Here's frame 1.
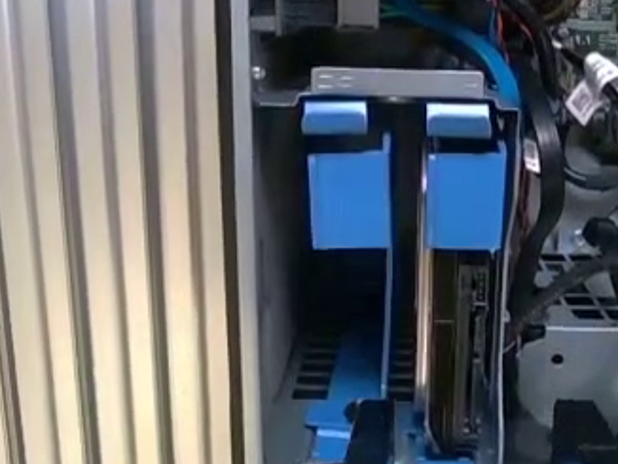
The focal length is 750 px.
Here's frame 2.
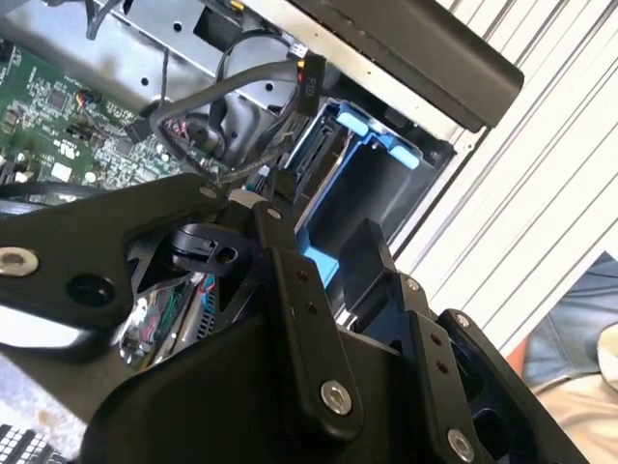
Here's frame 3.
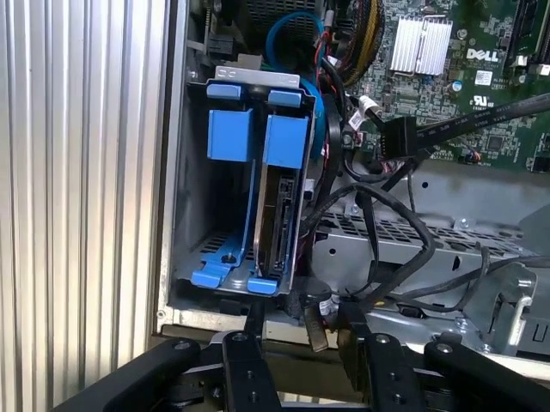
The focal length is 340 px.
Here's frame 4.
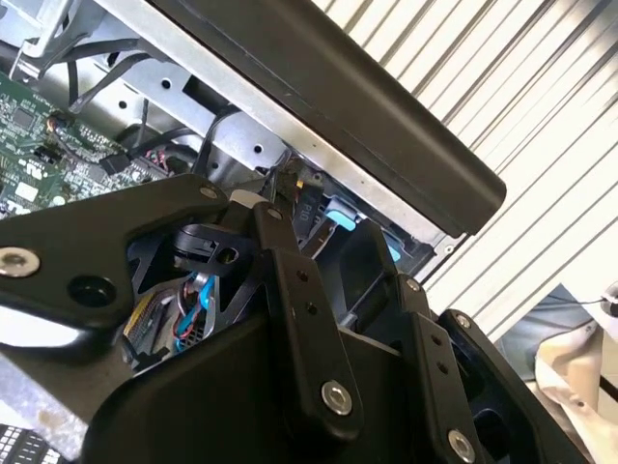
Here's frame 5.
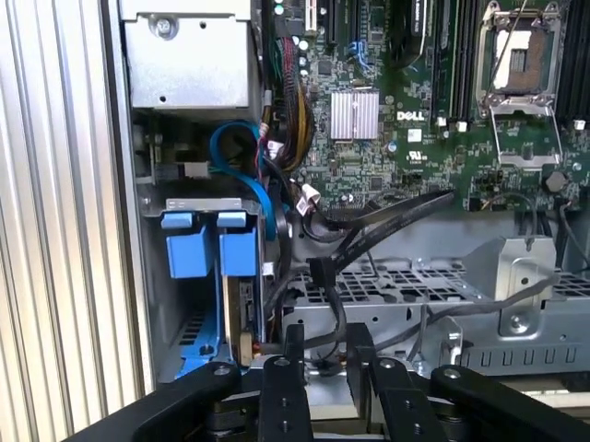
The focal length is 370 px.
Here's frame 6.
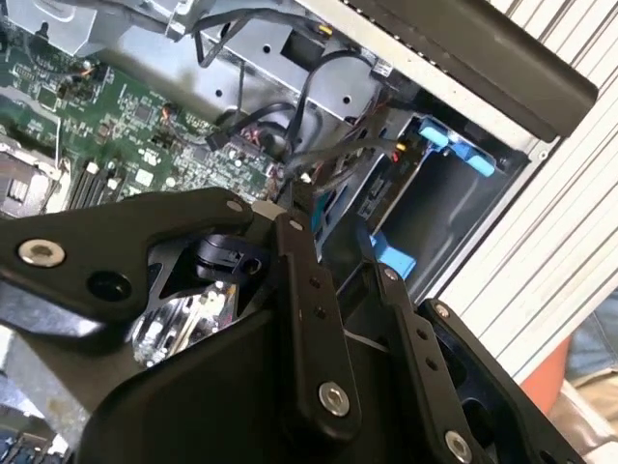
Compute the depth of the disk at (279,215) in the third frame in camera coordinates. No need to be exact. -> 19cm.
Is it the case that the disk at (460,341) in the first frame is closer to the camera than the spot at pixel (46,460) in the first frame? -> Yes.
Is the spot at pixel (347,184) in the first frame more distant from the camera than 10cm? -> Yes.
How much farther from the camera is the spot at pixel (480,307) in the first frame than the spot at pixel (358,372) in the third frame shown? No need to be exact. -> 10cm.
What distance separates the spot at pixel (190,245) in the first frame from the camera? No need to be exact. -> 37cm.
